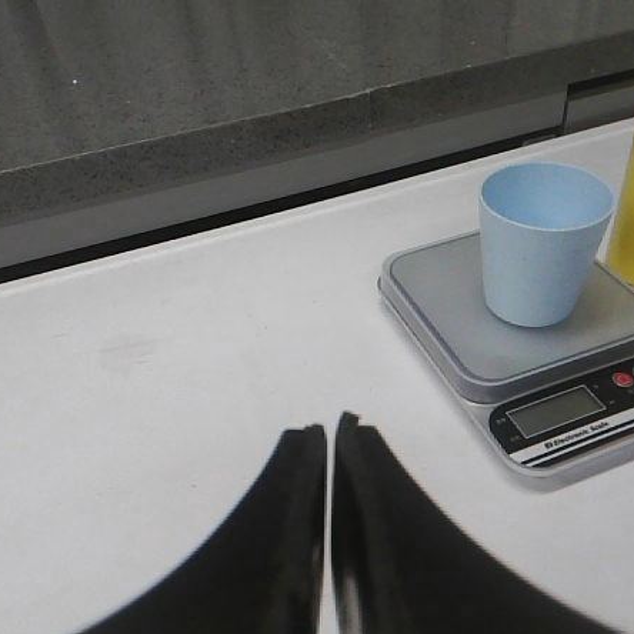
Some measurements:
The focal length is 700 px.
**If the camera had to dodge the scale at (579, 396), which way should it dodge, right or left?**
left

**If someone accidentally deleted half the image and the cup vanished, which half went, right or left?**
right

